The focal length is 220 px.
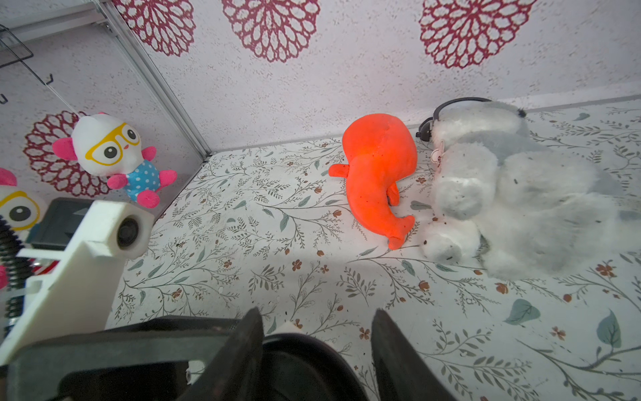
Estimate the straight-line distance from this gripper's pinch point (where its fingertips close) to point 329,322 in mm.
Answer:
201

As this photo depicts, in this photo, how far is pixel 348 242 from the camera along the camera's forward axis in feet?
1.12

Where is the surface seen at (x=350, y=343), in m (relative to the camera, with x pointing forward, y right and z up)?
(0.253, 0.037, -0.154)

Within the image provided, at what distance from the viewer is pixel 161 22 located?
0.52 m

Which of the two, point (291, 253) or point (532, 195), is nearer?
point (532, 195)

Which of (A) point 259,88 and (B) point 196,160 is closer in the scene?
(A) point 259,88

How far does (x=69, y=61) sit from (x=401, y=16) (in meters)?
0.67

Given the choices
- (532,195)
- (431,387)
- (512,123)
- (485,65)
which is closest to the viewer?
(431,387)

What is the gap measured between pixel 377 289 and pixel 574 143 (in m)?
0.37

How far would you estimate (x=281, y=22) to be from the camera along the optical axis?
1.516ft

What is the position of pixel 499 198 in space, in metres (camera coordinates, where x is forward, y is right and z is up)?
(0.205, 0.166, -0.002)

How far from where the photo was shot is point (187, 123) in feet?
2.25

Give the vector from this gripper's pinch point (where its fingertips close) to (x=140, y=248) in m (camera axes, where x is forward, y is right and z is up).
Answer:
(0.047, -0.114, 0.020)

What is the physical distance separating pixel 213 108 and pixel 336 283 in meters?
0.58

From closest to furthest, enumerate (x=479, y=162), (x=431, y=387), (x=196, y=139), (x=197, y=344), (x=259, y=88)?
(x=431, y=387) → (x=197, y=344) → (x=479, y=162) → (x=259, y=88) → (x=196, y=139)

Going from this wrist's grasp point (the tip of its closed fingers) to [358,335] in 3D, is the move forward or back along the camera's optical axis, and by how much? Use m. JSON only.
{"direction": "forward", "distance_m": 0.161}

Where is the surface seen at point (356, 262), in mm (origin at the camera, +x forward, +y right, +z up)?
(316, 55, -87)

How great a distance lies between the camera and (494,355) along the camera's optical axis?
21.7cm

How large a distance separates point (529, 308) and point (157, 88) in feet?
2.79

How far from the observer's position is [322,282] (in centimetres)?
31.0

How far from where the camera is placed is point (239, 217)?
453 millimetres

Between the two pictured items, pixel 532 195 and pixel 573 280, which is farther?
pixel 573 280

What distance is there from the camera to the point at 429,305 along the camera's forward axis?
0.846ft

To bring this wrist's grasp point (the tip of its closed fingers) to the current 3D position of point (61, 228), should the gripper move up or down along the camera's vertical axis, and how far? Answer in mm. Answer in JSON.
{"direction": "up", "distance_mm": 34}

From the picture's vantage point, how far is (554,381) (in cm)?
19.6

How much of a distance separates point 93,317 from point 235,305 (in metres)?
0.21

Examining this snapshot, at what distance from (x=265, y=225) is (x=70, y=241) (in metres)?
0.30
